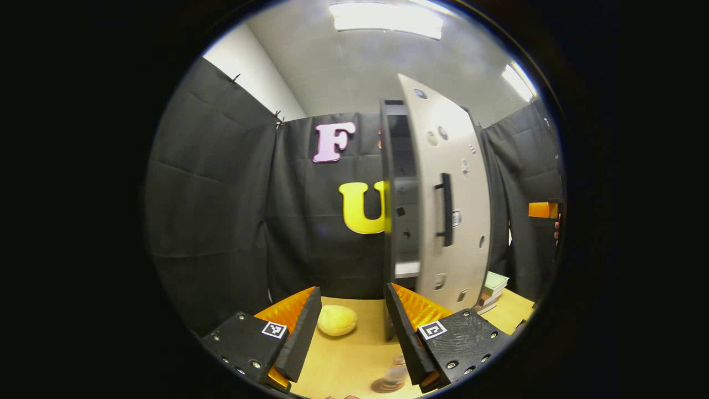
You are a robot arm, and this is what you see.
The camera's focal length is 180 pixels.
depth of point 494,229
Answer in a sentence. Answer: Point 494,229 lies at roughly 0.866 metres from the camera.
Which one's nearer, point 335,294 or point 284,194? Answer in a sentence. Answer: In this photo, of point 335,294 and point 284,194, the one closer to the camera is point 335,294.
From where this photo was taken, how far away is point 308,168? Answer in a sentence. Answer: The camera depth at point 308,168 is 1.099 metres.
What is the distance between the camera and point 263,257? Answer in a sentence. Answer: The image puts point 263,257 at a depth of 1.016 metres.
